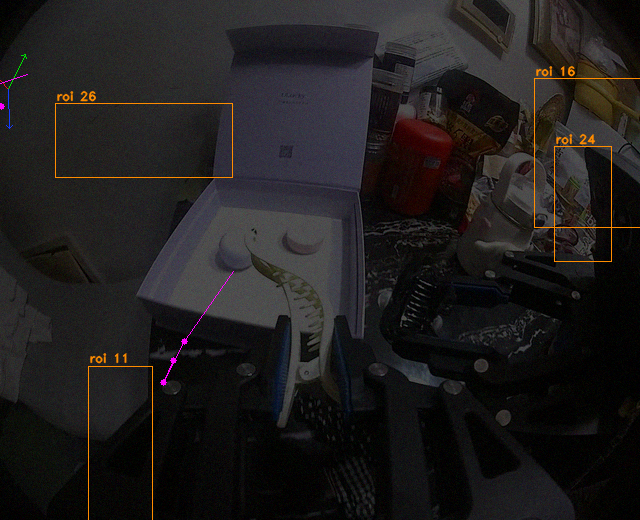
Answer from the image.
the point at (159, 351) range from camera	22.1 centimetres.
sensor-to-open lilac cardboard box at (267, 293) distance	28.6 centimetres.
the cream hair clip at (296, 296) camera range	12.9 centimetres.
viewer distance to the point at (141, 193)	48.0 centimetres.
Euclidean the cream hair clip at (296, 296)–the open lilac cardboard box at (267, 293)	16.5 centimetres.
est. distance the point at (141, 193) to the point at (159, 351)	44.3 centimetres.
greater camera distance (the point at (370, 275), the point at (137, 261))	The point at (137, 261).
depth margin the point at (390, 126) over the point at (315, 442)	16.8 centimetres.
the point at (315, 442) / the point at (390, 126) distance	43.6 centimetres.
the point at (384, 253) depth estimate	34.6 centimetres.
